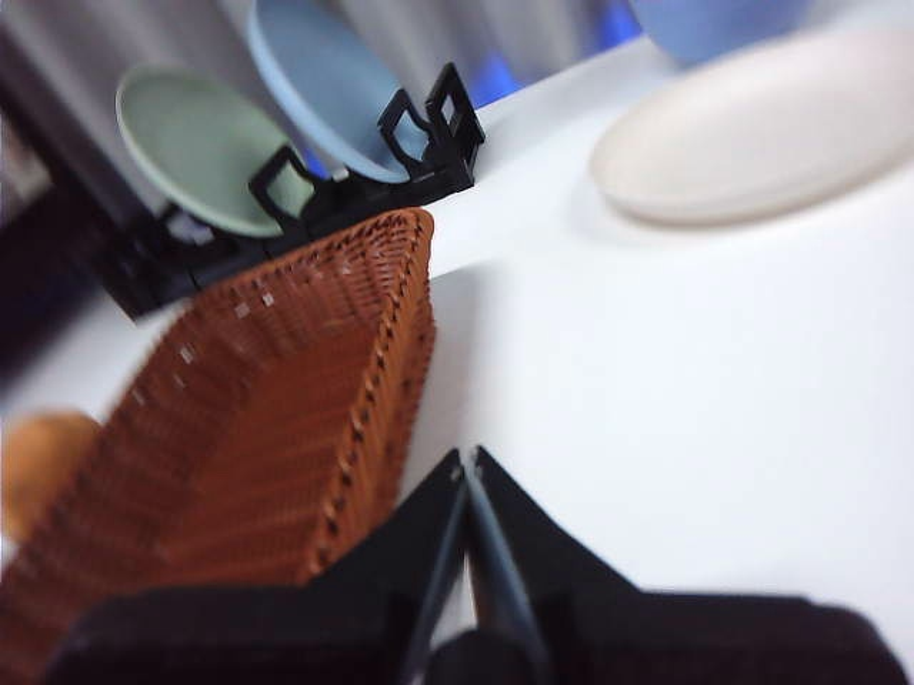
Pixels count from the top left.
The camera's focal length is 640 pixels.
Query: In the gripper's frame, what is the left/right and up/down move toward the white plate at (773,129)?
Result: Right 19.1 centimeters, then up 4.9 centimeters.
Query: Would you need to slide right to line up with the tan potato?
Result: No.
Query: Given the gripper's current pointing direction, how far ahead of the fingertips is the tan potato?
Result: 21.7 centimeters.
